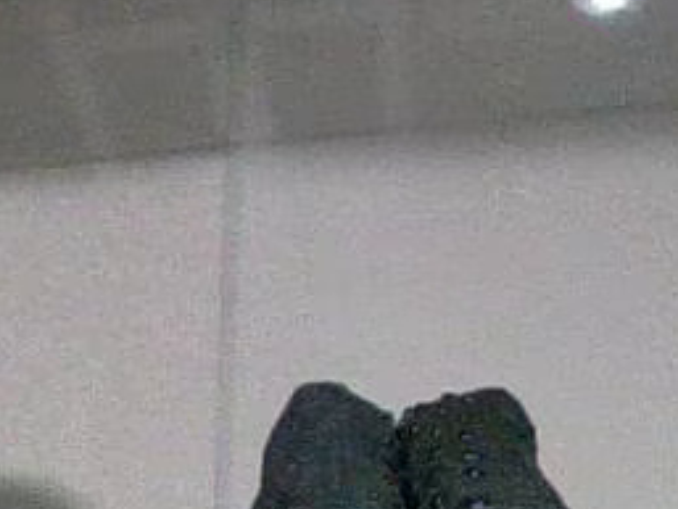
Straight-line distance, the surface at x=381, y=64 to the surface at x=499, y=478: forty-five inches.
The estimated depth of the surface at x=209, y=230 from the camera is forty-two inches.
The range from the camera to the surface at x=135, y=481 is thirty-five inches.
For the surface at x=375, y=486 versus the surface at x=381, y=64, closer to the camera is the surface at x=375, y=486.
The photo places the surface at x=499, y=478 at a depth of three inches.
